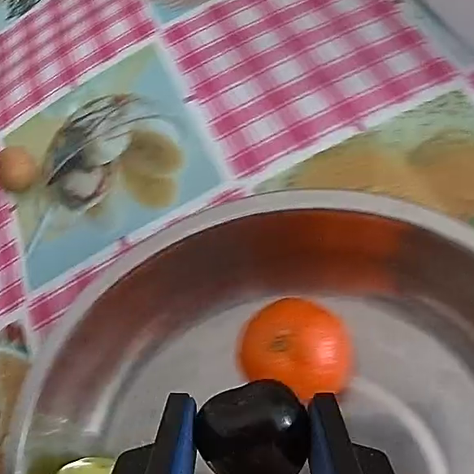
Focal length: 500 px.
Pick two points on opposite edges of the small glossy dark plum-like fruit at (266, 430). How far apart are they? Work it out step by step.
True size ≈ 2.7 cm
Edge pixels: (208, 466), (305, 407)
Size in the image = √((305 − 208)² + (466 − 407)²) = 114 px
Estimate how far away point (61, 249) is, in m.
0.243
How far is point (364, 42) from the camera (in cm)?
23.3
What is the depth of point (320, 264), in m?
0.191
